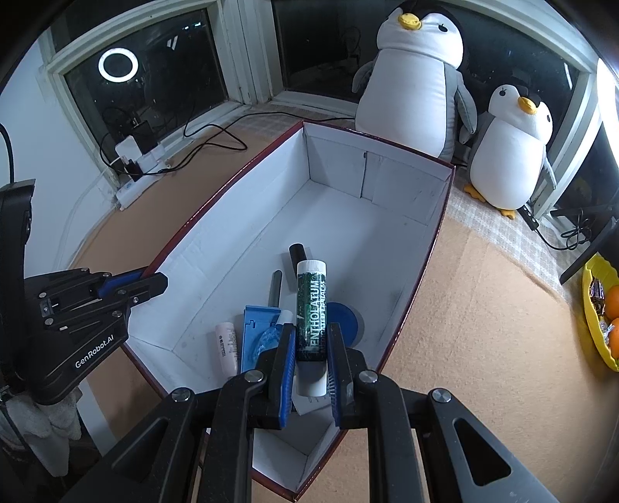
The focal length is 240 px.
Now find how far the green lip balm tube at (311, 309) is from point (435, 201). [inches]
Answer:
8.7
What distance is the green lip balm tube at (311, 309) from the camera at (inches)?
Answer:
4.5
Nearer to camera: point (260, 369), or point (171, 302)?
Answer:
point (260, 369)
Where along the depth axis is point (459, 204), counting from the camera (inches)?
Answer:
12.2
Please estimate how far the pale pink tube at (226, 348) lies from point (459, 204). [inches]
Answer:
14.6
